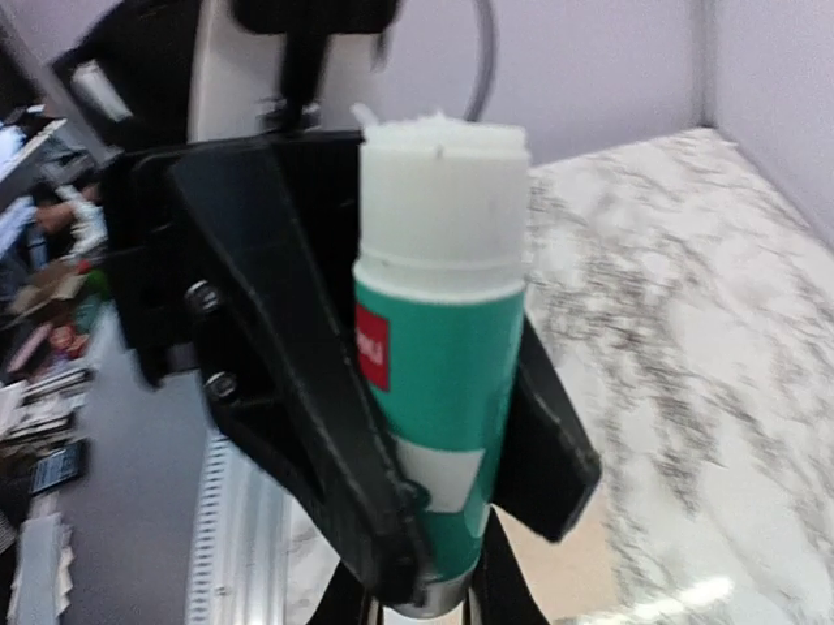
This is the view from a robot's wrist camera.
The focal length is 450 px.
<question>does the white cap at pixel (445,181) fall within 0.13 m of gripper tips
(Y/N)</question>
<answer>Y</answer>
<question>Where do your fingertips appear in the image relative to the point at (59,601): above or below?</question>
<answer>above</answer>
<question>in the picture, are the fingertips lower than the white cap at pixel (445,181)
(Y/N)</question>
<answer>Y</answer>
